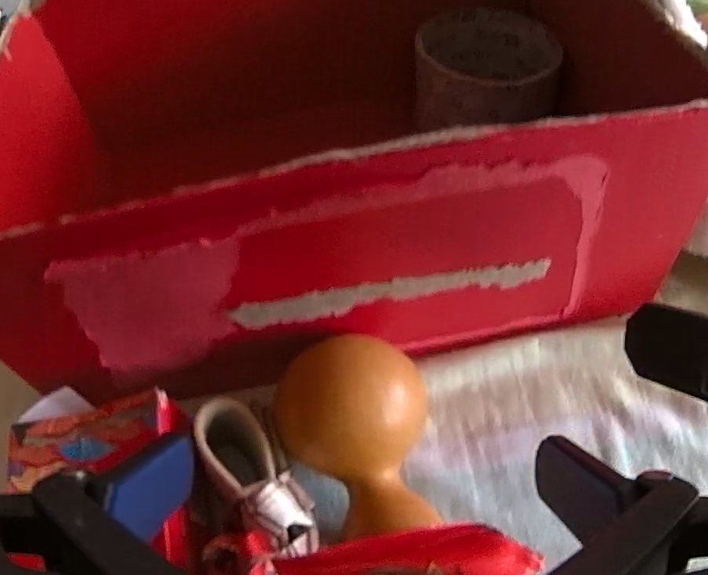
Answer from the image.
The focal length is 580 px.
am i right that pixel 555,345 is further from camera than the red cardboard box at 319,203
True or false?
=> true
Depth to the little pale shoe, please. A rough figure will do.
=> 21 centimetres
